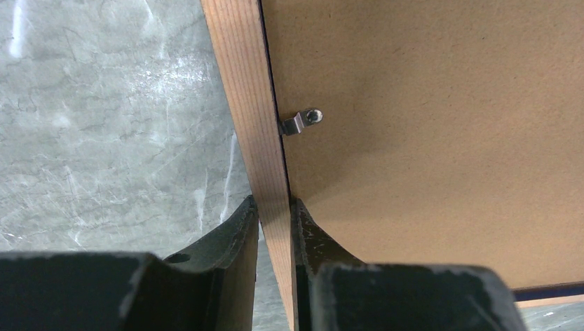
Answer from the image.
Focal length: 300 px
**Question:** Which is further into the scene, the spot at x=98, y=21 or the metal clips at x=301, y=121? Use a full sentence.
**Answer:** Of the spot at x=98, y=21 and the metal clips at x=301, y=121, the one farther from the camera is the metal clips at x=301, y=121.

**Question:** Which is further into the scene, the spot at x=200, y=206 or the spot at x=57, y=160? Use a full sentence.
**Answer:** Of the spot at x=200, y=206 and the spot at x=57, y=160, the one farther from the camera is the spot at x=200, y=206.

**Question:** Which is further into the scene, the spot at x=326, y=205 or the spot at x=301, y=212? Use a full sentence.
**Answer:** Of the spot at x=326, y=205 and the spot at x=301, y=212, the one farther from the camera is the spot at x=326, y=205.

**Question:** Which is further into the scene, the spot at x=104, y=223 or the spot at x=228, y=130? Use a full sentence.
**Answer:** Of the spot at x=104, y=223 and the spot at x=228, y=130, the one farther from the camera is the spot at x=104, y=223.

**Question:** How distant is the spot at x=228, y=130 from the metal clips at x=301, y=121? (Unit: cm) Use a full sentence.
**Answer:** The 3D distance between the metal clips at x=301, y=121 and the spot at x=228, y=130 comes to 3.1 centimetres.

